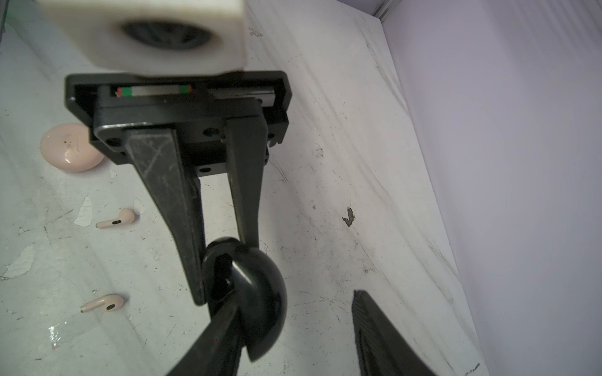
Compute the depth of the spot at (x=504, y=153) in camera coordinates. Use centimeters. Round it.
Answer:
approximately 42cm
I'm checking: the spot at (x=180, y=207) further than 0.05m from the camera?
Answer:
yes
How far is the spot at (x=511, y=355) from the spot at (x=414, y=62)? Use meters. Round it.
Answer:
approximately 0.66m
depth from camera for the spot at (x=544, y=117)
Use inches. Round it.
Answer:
approximately 15in
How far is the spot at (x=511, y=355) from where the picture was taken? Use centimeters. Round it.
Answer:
approximately 42cm
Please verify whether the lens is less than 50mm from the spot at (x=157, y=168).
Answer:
no
